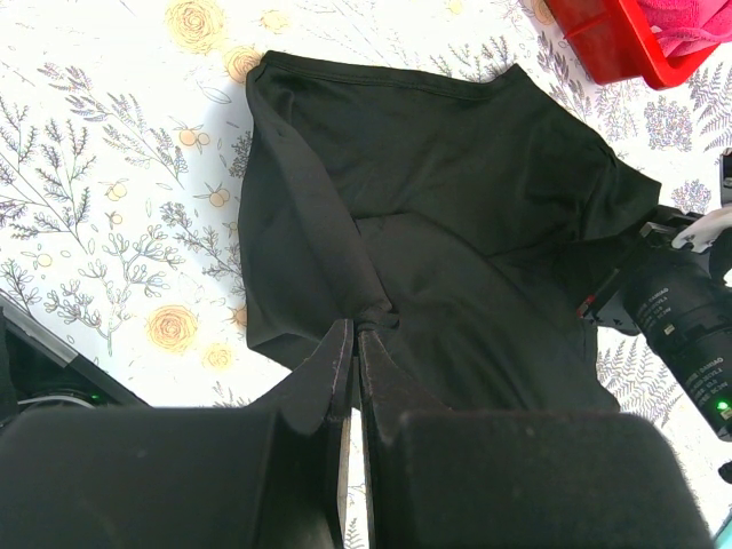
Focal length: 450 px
is the surface at (x=512, y=124) behind the surface at (x=97, y=264) depth-wise
(Y/N)

Y

the camera and the surface at (x=358, y=200) more than 20 cm apart? (Y/N)

Y

Measure the surface at (x=475, y=213) to the surface at (x=246, y=518), straight line. Use cm.

38.8 cm

depth from camera for the surface at (x=475, y=213)
Use cm.

39.4 cm

